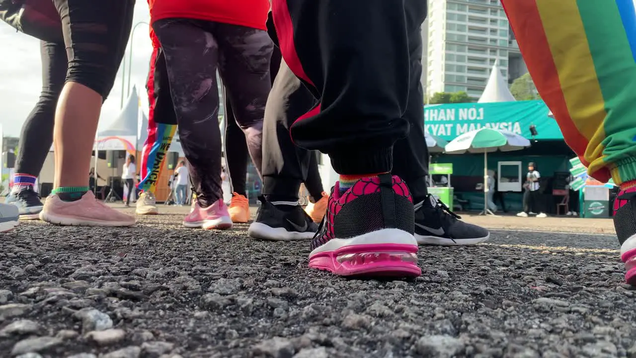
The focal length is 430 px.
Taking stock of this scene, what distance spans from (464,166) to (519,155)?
4.52ft

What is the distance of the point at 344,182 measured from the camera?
0.93 meters

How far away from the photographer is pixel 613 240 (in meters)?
2.36

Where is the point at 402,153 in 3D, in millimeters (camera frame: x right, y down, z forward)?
(301, -89, 1522)

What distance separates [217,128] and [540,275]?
1.60 meters

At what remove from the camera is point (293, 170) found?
5.26 feet

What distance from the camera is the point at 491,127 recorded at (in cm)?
914

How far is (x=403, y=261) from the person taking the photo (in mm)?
800

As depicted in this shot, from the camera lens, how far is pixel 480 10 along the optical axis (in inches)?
2854

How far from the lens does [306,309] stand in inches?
23.3

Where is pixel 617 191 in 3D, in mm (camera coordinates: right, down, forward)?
(596, 25, 851)

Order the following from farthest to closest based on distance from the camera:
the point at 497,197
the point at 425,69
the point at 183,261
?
the point at 425,69, the point at 497,197, the point at 183,261

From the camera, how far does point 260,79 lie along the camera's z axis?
2096mm

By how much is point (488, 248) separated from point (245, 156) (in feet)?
5.07

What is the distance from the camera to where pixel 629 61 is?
807mm

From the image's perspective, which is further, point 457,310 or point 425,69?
point 425,69

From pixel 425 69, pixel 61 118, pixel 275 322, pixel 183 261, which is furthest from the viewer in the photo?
pixel 425 69

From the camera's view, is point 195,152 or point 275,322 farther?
point 195,152

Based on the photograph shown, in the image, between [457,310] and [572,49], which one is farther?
[572,49]

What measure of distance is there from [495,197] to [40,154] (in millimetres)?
10254

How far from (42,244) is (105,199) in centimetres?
1213

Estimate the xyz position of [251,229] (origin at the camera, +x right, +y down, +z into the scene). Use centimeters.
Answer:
(-24, 18, 155)

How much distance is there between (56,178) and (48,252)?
97 cm
